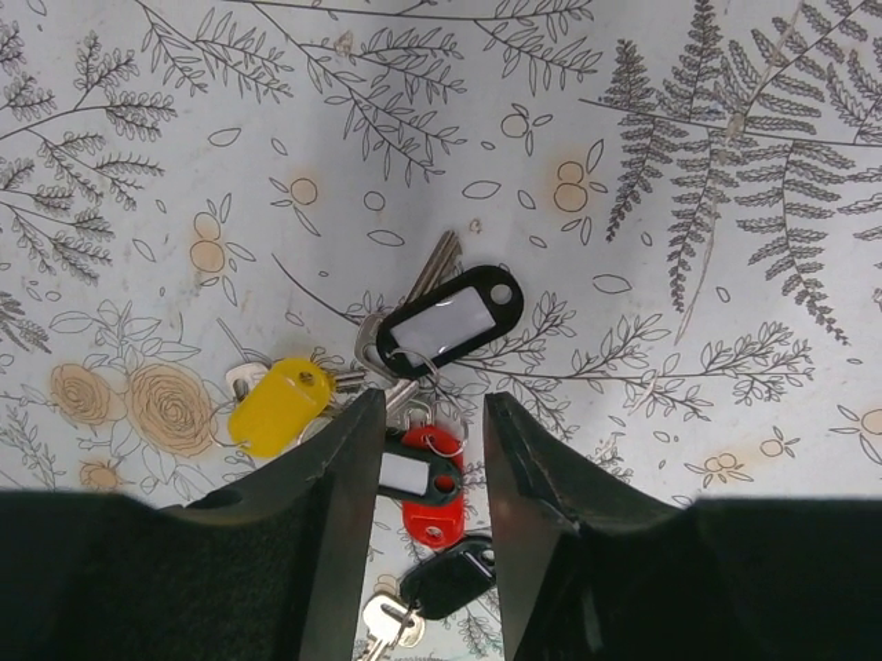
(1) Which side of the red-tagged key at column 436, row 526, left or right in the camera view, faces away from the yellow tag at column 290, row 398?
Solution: Right
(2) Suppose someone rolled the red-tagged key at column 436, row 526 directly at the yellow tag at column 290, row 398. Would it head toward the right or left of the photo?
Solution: Left
